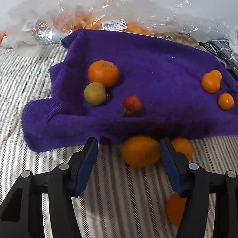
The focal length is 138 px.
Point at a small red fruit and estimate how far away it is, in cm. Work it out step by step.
Pixel: (131, 104)
Endpoints: (122, 107), (142, 103)
Size in pixels = √((142 - 122)² + (107 - 103)²) = 20 px
Physical size ≈ 2.3 cm
Depth = focal length · physical size / size in pixels = 138 · 2.3 / 20 = 15.9 cm
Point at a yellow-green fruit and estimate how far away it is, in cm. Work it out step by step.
Pixel: (95, 93)
Endpoints: (91, 82), (98, 105)
Size in pixels = √((98 - 91)² + (105 - 82)²) = 24 px
Physical size ≈ 2.7 cm
Depth = focal length · physical size / size in pixels = 138 · 2.7 / 24 = 15.5 cm
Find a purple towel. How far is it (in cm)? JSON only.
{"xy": [153, 74], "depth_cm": 22.8}
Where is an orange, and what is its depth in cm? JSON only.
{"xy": [139, 153], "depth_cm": 11.7}
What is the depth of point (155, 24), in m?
0.31
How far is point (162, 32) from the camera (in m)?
0.32
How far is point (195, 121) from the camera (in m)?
0.14
